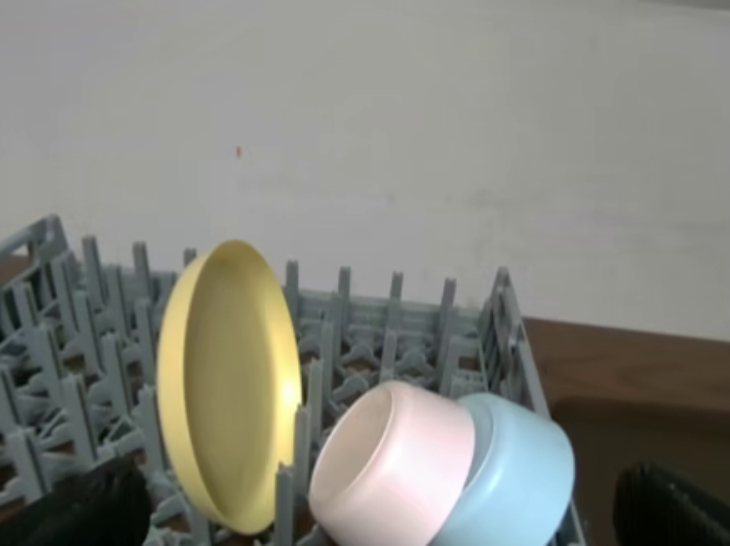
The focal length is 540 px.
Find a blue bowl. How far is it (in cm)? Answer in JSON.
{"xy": [502, 523], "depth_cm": 28.5}
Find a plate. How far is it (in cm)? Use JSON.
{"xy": [229, 368], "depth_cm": 35.7}
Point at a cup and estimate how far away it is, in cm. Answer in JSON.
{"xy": [395, 456], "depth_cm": 29.3}
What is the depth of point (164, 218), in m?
0.649
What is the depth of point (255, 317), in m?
0.400
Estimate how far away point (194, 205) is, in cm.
63.8
